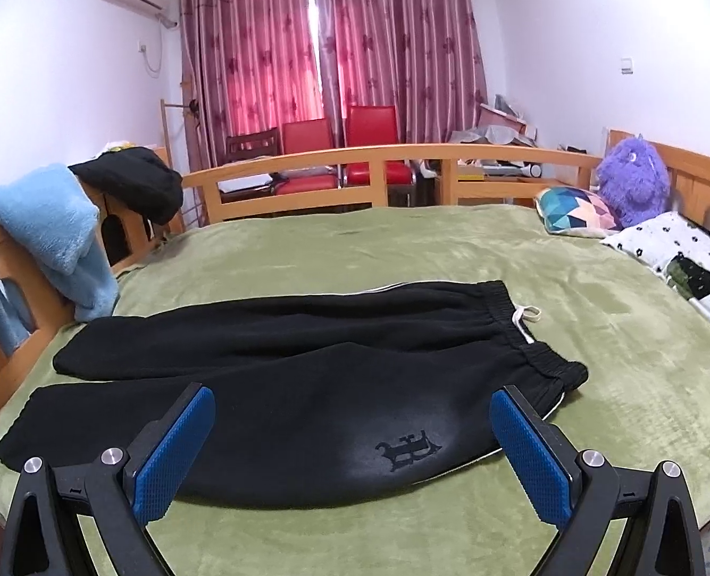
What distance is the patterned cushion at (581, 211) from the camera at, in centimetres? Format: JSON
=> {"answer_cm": 90.9}
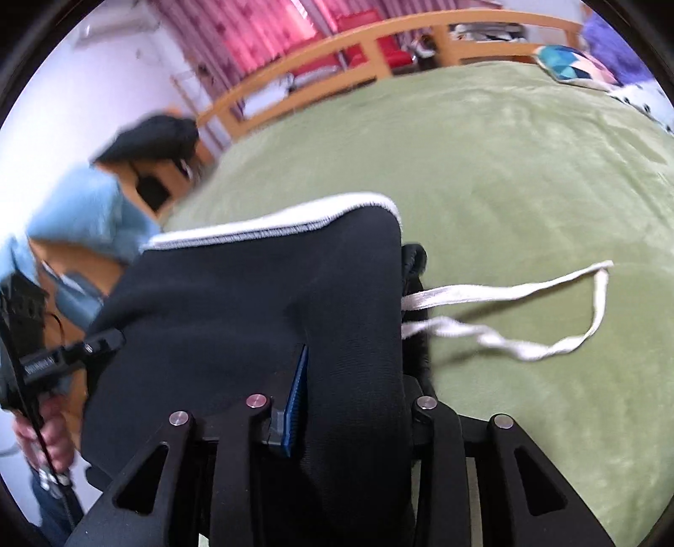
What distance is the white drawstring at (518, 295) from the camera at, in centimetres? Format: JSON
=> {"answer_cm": 16.8}
